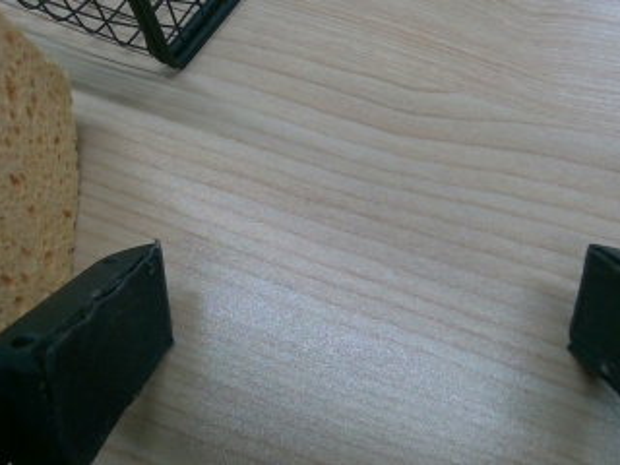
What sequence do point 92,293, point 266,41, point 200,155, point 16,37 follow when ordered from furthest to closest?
point 266,41 > point 200,155 > point 16,37 > point 92,293

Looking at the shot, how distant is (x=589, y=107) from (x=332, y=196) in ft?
0.276

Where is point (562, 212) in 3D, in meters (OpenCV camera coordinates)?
(0.066, -0.005, 0.107)

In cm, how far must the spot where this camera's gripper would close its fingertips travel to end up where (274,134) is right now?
4.4

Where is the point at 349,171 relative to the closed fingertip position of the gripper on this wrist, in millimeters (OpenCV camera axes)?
(-4, -23, 4)

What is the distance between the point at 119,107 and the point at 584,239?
136 mm

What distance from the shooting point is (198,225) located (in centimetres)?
11.1

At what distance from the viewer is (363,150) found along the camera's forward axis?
0.389 feet

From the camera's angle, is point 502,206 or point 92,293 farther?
point 502,206

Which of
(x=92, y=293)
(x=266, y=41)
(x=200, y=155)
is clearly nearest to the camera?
(x=92, y=293)

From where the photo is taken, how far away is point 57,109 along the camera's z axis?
0.109 m

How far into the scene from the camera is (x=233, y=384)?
0.093 m

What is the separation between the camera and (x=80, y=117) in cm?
13.0

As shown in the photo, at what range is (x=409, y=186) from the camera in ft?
0.369

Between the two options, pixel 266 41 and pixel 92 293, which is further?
pixel 266 41

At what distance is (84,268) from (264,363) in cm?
5.1

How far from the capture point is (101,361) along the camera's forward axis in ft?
0.214

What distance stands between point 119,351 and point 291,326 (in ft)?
0.127

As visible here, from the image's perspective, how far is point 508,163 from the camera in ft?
0.375

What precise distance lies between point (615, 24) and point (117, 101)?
16.7cm

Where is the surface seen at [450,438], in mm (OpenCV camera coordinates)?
(29, 43, 85)

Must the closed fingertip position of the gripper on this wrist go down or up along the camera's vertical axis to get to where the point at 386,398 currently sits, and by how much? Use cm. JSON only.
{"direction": "down", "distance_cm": 2.9}

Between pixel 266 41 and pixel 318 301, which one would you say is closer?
pixel 318 301

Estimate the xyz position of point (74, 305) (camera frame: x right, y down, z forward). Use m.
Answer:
(-0.035, 0.011, 0.064)

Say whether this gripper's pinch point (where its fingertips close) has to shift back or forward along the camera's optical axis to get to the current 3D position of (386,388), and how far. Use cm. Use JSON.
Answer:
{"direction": "back", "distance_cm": 2.1}

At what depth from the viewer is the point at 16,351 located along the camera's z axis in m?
0.054
